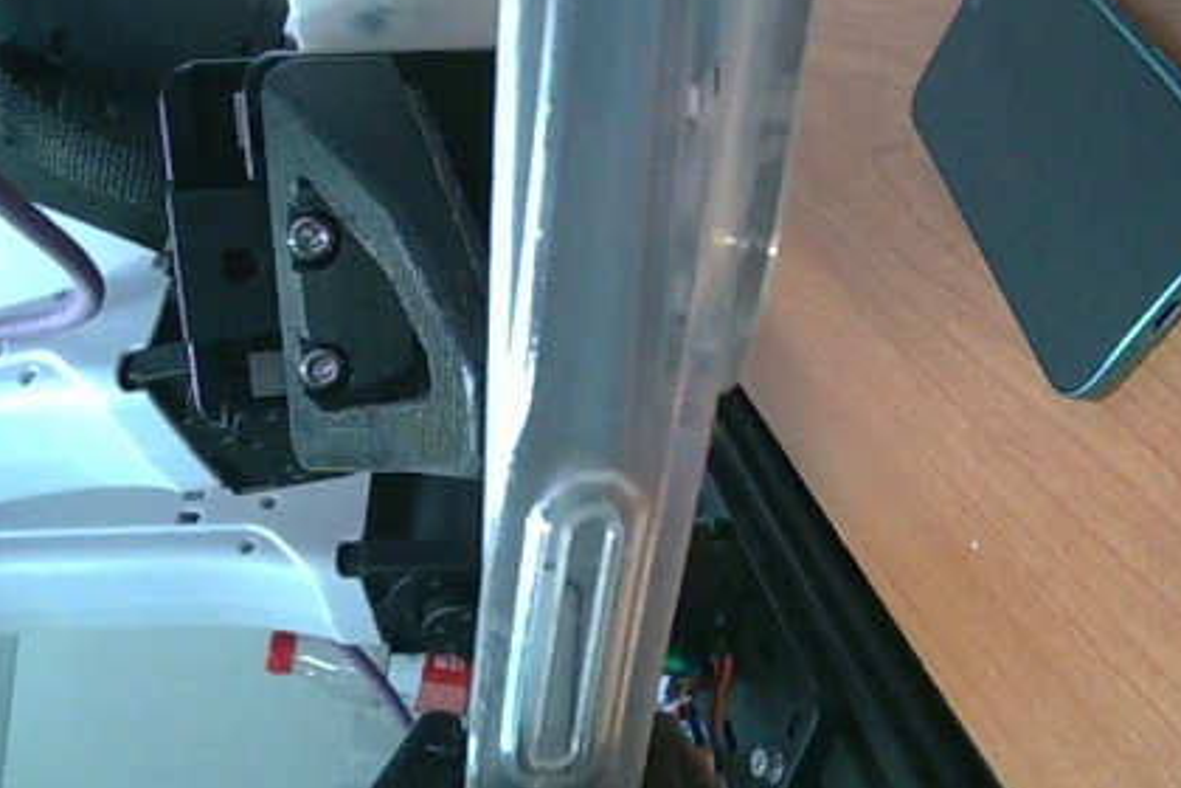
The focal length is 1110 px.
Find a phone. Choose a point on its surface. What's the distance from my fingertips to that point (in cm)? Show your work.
Where the fingertips would meet: at (550, 752), depth ≈ 9.6 cm
Phone: at (1100, 184), depth ≈ 27.2 cm
Forward = object depth - fingertip depth = 27.2 - 9.6 = 17.6 cm
Right of the fingertips ≈ 14.0 cm
Down from the fingertips ≈ -8.1 cm
Total distance = √(forward² + right² + down²) = √(17.6² + 14.0² + (-8.1)²) = 23.9 cm
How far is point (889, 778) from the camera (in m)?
0.320
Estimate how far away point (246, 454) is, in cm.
32.9
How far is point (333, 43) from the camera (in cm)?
18.1
